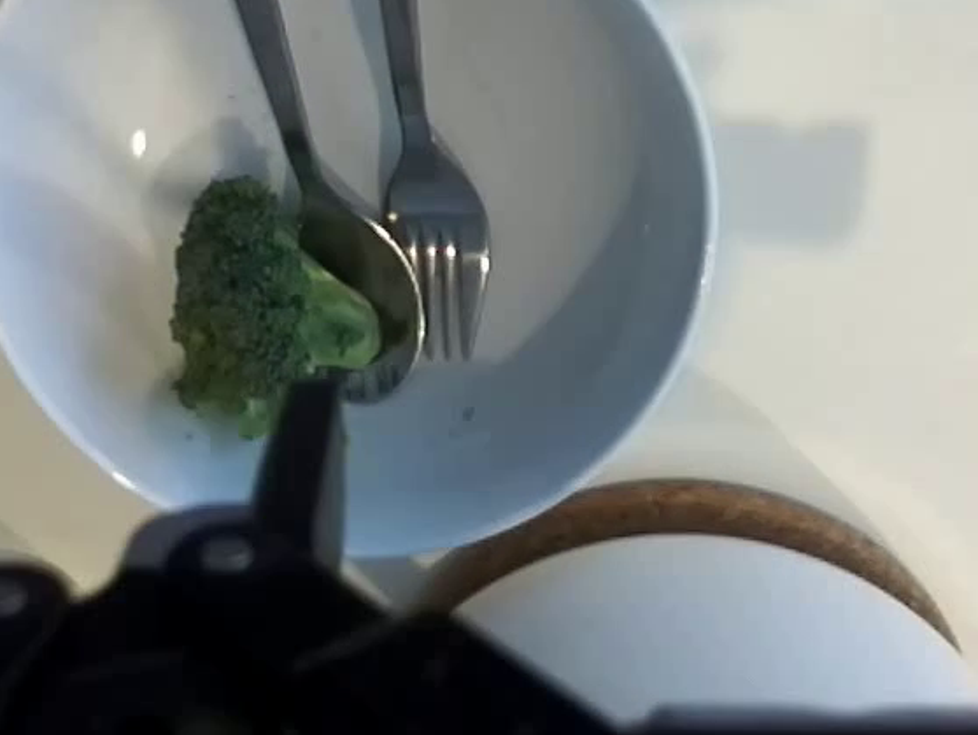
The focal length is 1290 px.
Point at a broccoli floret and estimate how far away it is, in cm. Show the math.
Position in the image: (274, 327)
Edges: (184, 365), (310, 256)
Span in the image = sqrt((310 - 184)^2 + (365 - 256)^2) = 167 px
Physical span ≈ 4.5 cm
Distance = focal length * physical span / span in the image = 1290 * 4.5 / 167 = 34.8 cm
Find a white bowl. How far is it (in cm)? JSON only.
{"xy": [120, 111], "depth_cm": 32.7}
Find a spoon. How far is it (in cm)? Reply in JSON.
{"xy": [344, 239], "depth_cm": 33.9}
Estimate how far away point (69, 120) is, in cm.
31.9
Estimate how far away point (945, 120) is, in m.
0.336
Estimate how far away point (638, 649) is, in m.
0.302
